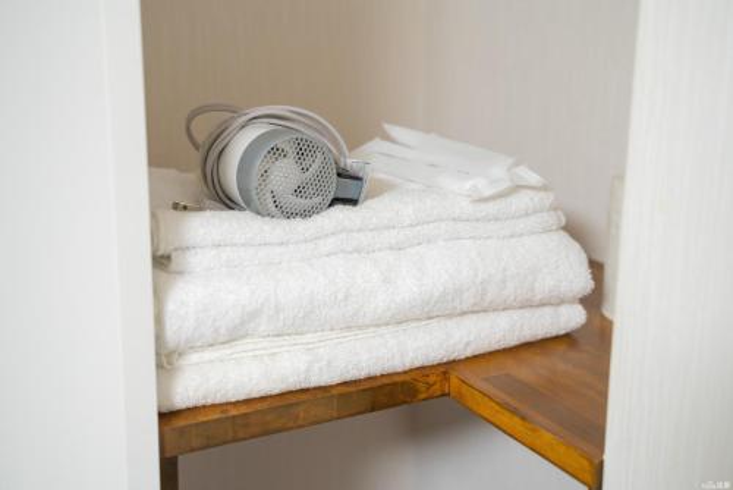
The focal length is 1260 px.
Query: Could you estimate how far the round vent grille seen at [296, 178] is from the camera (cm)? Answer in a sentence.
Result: Looking through the camera, the round vent grille seen at [296, 178] is about 101.6 cm away.
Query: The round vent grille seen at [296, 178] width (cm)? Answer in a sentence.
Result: Side to side, the width of the round vent grille seen at [296, 178] is about 7.2 cm.
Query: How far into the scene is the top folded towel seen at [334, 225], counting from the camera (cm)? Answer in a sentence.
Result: The distance between the lens and the top folded towel seen at [334, 225] is 102.0 cm.
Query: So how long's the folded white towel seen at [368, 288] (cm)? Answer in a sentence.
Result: The real-world length of the folded white towel seen at [368, 288] comes to approximately 34.7 cm.
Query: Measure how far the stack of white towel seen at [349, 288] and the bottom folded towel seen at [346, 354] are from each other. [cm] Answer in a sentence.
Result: The distance from the stack of white towel seen at [349, 288] to the bottom folded towel seen at [346, 354] is 5.4 cm.
